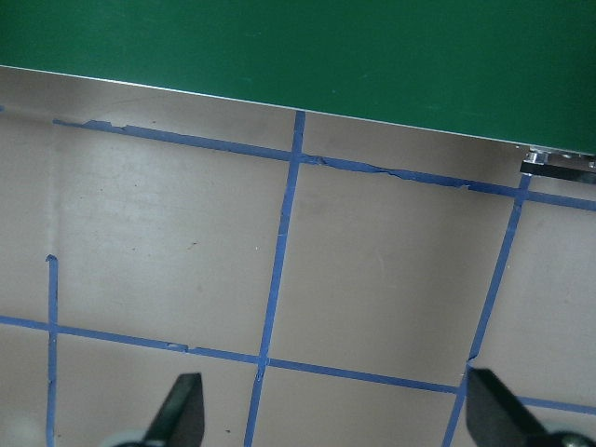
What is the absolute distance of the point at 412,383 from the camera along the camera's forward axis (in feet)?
1.674

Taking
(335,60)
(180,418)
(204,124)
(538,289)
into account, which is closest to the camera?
(180,418)

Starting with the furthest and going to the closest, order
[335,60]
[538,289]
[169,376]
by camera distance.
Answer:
[169,376] > [538,289] > [335,60]

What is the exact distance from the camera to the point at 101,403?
52.9cm

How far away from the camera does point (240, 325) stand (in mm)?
497

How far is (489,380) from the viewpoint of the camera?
133mm

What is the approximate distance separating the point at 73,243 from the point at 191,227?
0.439 ft

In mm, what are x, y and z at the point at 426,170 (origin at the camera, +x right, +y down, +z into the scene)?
(131, -54, 447)

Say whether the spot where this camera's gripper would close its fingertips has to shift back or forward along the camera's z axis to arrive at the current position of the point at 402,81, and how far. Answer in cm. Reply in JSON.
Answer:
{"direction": "forward", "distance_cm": 19.6}

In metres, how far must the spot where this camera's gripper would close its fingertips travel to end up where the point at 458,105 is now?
0.279

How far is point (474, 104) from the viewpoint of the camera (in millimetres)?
358

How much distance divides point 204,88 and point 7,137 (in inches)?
9.55

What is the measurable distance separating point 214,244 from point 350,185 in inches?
6.31

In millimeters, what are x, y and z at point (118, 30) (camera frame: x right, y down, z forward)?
(-148, -158, 354)

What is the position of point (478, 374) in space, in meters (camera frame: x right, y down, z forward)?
(0.057, 0.048, 0.137)

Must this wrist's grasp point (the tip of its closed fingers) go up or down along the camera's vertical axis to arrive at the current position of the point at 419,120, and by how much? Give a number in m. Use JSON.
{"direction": "up", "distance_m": 0.144}

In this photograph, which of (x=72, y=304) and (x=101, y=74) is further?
(x=72, y=304)

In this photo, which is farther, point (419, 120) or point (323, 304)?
point (323, 304)

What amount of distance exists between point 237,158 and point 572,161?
317 millimetres

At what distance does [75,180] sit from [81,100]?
83mm

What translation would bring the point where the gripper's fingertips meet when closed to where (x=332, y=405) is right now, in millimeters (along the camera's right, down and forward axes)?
(28, 161, 361)

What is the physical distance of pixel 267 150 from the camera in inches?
17.53

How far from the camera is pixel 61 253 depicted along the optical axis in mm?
481

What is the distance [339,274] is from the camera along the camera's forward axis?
47.8 centimetres

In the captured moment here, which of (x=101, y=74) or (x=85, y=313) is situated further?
(x=85, y=313)

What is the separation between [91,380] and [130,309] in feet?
0.362

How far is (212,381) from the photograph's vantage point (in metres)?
0.517
